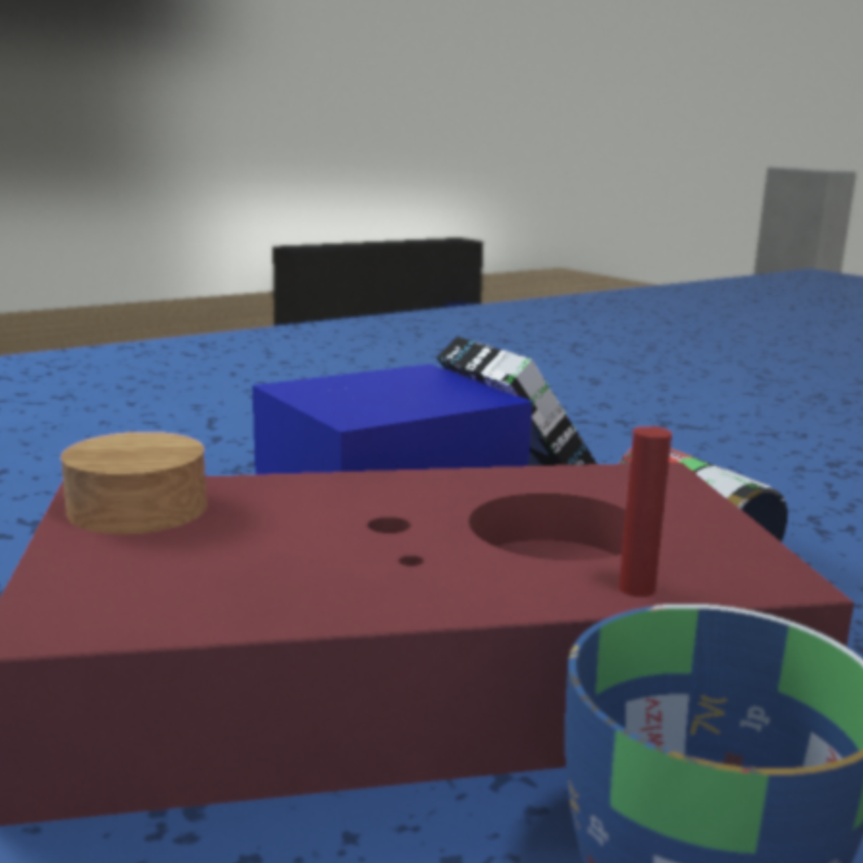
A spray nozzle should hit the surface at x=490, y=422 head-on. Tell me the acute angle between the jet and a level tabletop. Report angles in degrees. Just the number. 0
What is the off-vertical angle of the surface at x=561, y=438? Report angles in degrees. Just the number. 1
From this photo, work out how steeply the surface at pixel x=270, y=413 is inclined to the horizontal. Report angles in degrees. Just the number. 90
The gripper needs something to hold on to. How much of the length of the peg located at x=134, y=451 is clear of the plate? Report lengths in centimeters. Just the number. 1.7
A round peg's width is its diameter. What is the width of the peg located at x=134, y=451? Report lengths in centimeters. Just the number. 3.7
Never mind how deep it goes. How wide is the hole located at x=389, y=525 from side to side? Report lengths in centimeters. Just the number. 1.2
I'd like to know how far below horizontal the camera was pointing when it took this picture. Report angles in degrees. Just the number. 17
